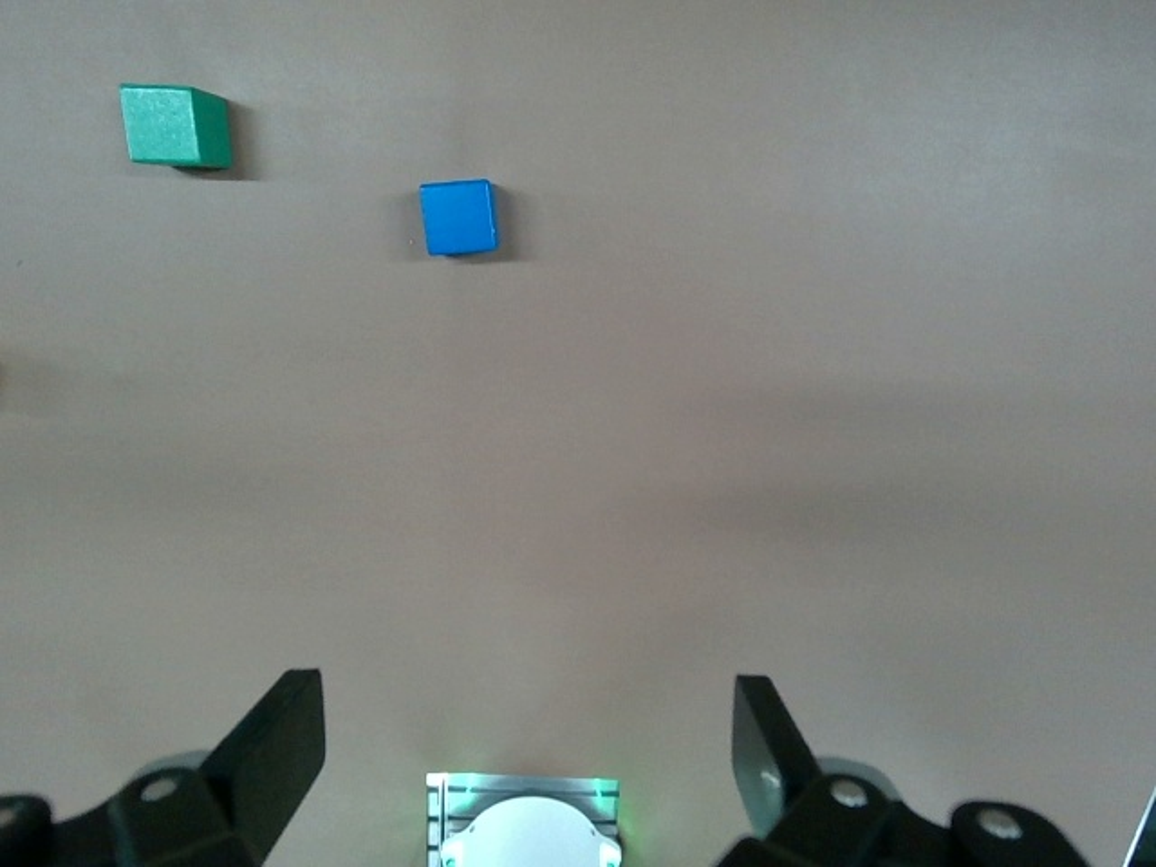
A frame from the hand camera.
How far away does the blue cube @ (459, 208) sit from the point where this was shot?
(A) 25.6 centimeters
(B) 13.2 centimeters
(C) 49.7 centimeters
C
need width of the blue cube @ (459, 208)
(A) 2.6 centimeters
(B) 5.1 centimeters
B
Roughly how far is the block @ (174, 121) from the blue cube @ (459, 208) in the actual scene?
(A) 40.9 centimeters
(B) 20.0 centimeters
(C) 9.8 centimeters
B
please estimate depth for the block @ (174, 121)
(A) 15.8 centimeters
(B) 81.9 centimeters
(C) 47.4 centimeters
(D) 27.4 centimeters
C
